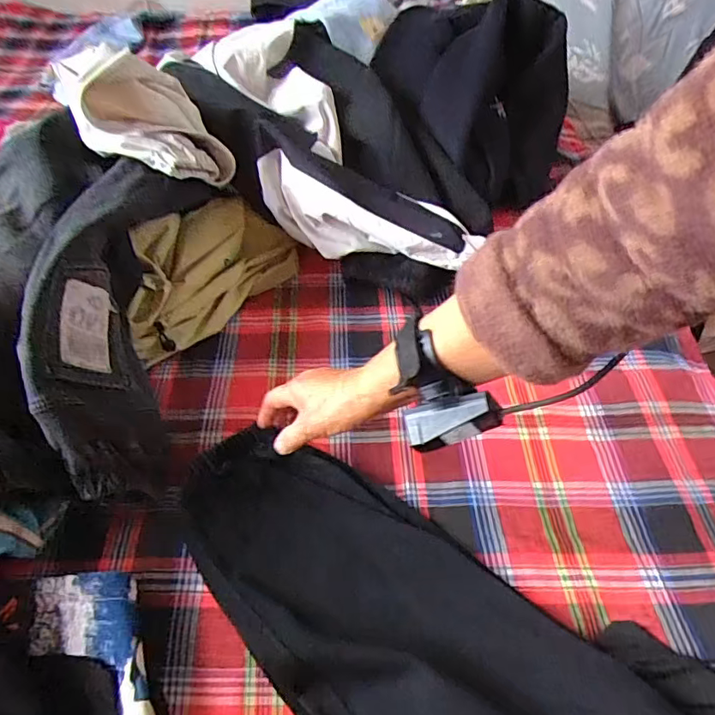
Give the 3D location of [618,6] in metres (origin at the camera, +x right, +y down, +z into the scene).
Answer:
(0.564, -0.758, 1.131)

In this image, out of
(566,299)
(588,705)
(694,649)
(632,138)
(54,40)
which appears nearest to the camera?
(632,138)

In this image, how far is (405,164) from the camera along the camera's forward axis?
0.709m

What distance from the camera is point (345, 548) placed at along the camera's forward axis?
1.638ft

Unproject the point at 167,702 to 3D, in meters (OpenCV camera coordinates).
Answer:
(-0.155, 0.282, 0.427)

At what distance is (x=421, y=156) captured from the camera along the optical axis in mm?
727

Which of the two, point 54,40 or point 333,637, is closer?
point 333,637

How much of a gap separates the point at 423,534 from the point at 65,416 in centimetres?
34.2

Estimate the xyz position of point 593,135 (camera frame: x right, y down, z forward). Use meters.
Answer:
(0.499, -0.470, 1.107)

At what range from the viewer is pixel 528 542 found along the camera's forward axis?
504 mm

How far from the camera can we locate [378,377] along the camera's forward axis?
0.418 metres

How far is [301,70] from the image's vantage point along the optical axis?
0.725 m

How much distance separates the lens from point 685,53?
45.72 inches

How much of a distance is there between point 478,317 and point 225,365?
39.1cm

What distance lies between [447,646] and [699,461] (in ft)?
1.079

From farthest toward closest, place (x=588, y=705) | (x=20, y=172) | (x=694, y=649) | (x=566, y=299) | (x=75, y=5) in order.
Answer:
(x=75, y=5), (x=20, y=172), (x=694, y=649), (x=588, y=705), (x=566, y=299)

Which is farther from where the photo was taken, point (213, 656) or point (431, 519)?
point (431, 519)

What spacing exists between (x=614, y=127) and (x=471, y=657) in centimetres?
113.8

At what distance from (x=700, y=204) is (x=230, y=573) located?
44.6cm

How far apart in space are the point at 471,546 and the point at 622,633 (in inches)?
5.48

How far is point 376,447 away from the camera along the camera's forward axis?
0.576 metres

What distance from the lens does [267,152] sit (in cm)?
68.6

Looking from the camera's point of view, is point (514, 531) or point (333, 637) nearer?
point (333, 637)
